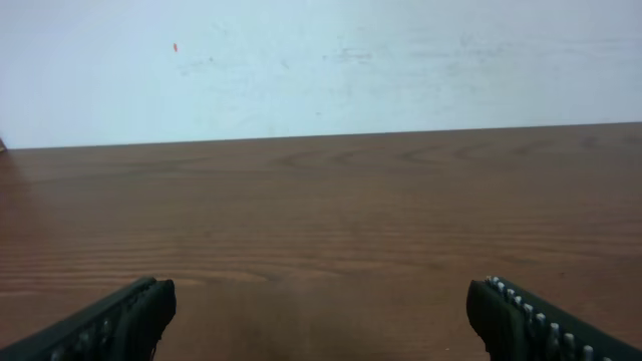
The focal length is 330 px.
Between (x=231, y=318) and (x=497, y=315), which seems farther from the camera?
(x=231, y=318)

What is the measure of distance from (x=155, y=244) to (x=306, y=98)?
343 mm

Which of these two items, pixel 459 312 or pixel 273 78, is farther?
pixel 273 78

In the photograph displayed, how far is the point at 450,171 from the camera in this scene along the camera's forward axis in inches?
19.45

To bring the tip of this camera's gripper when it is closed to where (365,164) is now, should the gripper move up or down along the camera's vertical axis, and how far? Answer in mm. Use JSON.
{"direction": "up", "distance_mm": 59}

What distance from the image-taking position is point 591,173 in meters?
0.481

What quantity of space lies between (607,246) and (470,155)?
8.97 inches

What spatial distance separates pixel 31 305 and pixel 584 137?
82.7 cm

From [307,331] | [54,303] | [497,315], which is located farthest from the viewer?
[54,303]

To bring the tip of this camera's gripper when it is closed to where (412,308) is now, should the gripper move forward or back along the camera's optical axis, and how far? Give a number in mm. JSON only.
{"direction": "forward", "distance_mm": 193}

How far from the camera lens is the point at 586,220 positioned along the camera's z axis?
389 millimetres

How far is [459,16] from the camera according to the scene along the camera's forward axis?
0.531 m

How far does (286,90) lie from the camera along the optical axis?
0.570 m

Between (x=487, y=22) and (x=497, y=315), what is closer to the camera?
(x=497, y=315)

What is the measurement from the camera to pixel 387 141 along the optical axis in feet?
1.937

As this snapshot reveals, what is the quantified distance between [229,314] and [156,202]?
22.6cm

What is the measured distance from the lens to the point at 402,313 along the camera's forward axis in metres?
0.284

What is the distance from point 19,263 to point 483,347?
1.506 ft

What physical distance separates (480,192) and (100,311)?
0.461 metres

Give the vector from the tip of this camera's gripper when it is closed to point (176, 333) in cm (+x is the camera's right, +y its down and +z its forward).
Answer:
(-12.2, 9.4, 17.5)

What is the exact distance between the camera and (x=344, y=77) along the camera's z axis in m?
0.567

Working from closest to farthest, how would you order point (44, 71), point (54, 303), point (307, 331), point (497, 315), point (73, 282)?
point (497, 315) < point (307, 331) < point (54, 303) < point (73, 282) < point (44, 71)

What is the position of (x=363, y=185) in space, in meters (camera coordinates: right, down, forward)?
(0.057, 0.006, 0.467)

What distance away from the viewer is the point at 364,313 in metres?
0.284

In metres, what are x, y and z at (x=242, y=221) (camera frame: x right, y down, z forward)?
(-0.100, 0.049, 0.400)

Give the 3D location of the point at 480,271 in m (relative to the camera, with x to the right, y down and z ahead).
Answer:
(0.157, 0.090, 0.323)

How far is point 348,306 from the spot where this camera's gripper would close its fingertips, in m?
0.212
